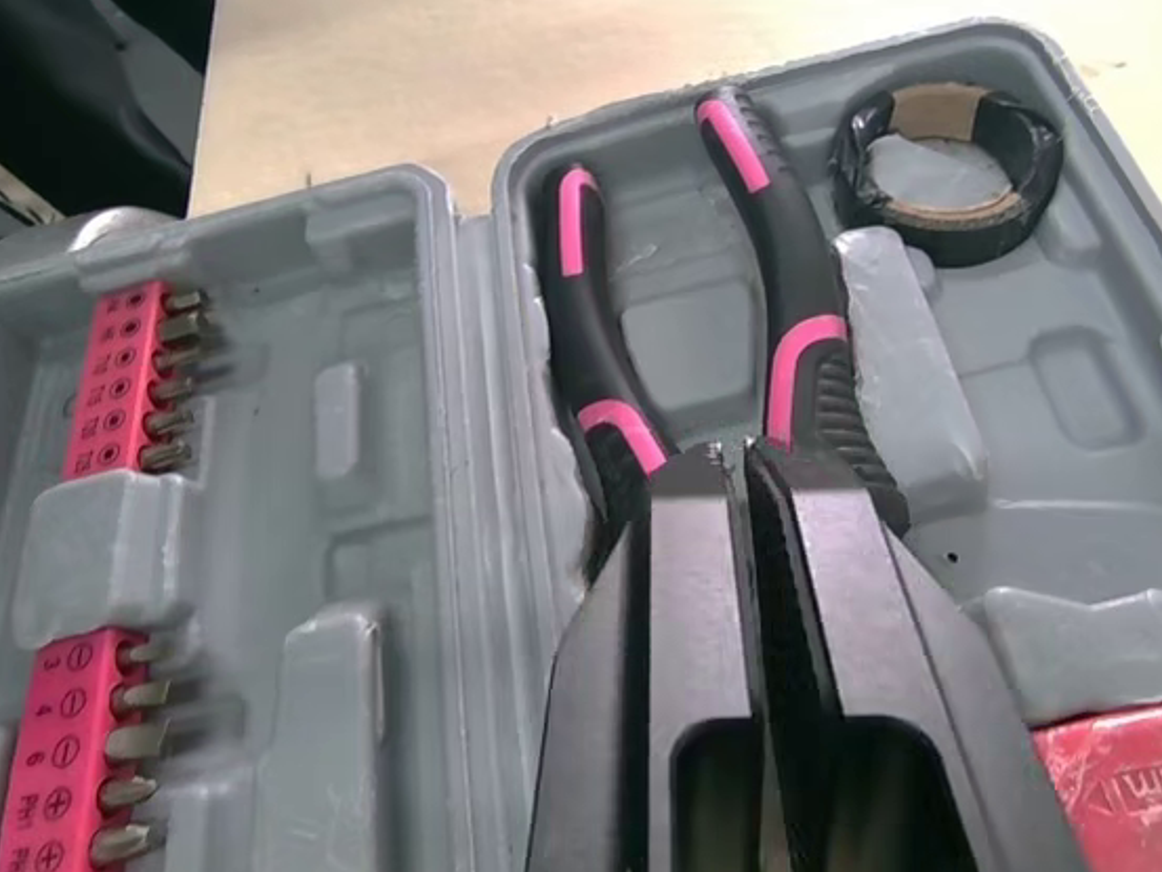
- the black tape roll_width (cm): 4
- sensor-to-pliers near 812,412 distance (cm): 13
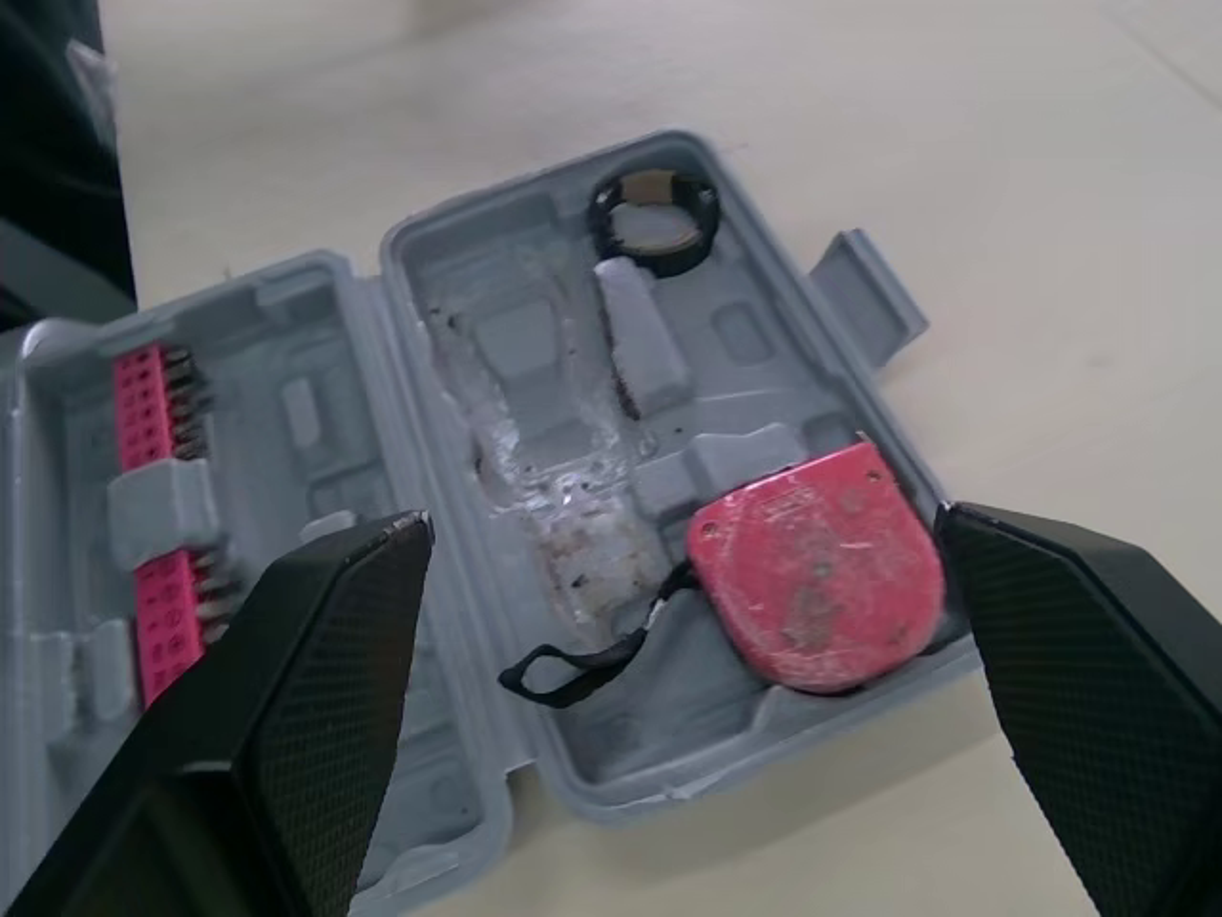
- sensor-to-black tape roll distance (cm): 27
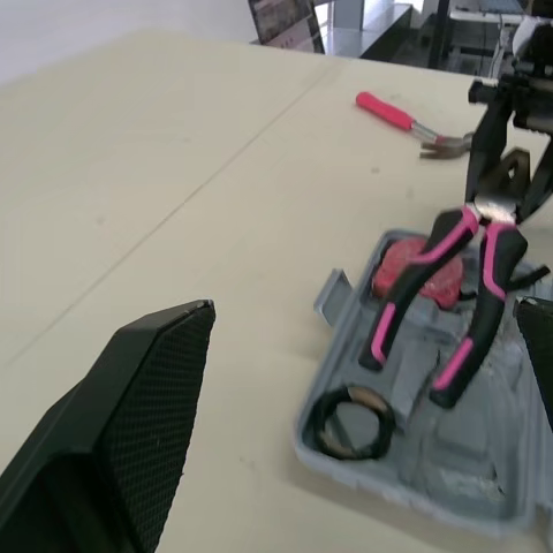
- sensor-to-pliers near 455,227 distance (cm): 27
